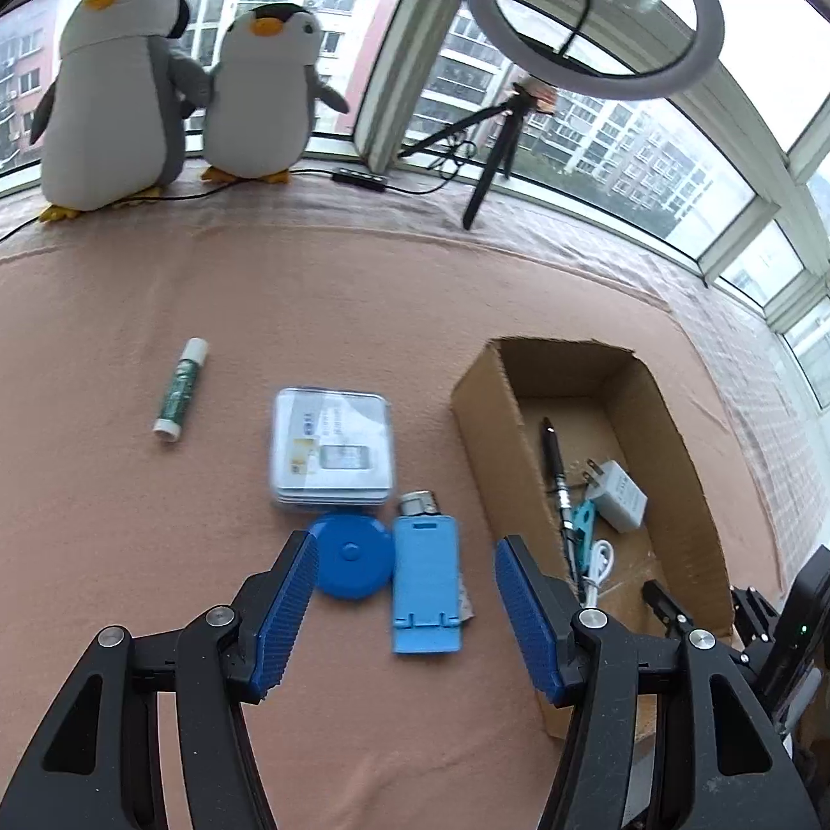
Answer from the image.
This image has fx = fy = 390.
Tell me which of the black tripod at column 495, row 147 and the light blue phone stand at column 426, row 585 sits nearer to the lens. The light blue phone stand
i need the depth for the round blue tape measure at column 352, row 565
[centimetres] Approximately 20 cm
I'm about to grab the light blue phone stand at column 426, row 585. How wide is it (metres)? Approximately 0.04 m
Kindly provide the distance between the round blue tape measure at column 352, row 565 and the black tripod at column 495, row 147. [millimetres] Approximately 459 mm
